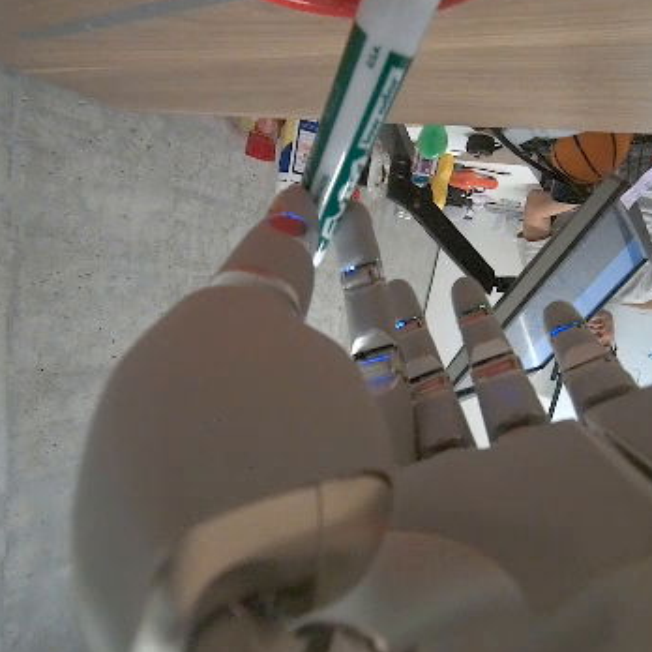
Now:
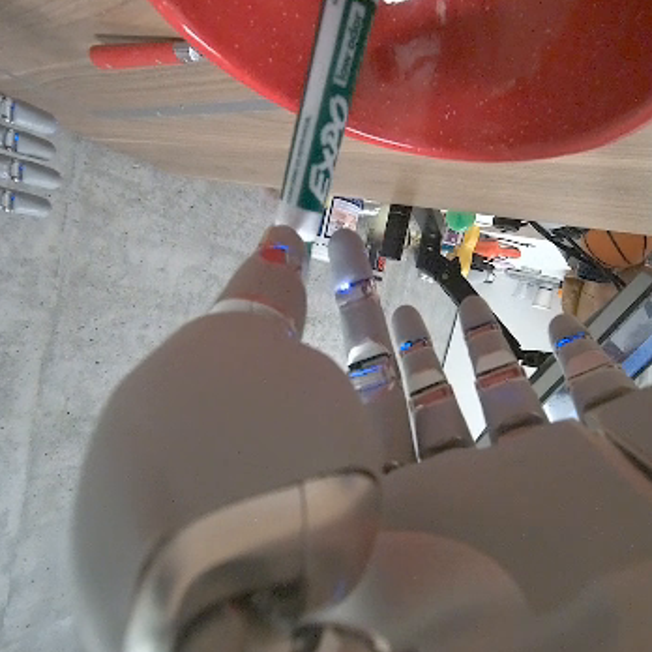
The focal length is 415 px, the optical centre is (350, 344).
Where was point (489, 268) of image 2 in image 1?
[468, 203]
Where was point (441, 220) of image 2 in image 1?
[410, 146]
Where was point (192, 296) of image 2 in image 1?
[159, 244]
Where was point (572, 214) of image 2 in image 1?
[541, 113]
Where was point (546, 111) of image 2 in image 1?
out of view
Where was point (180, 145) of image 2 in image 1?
[121, 69]
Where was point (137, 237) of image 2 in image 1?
[93, 181]
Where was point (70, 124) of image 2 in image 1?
out of view
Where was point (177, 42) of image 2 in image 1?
out of view
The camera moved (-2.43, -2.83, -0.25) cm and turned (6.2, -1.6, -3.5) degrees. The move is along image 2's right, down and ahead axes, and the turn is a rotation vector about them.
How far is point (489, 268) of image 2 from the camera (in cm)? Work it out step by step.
Match in image 1: (468, 203)
Lens distortion: small, but non-square pixels can throw off triangulation
Estimated depth: about 202.8 cm
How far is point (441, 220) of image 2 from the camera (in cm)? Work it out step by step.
Match in image 1: (410, 146)
Lens distortion: small, but non-square pixels can throw off triangulation
Estimated depth: about 83.1 cm
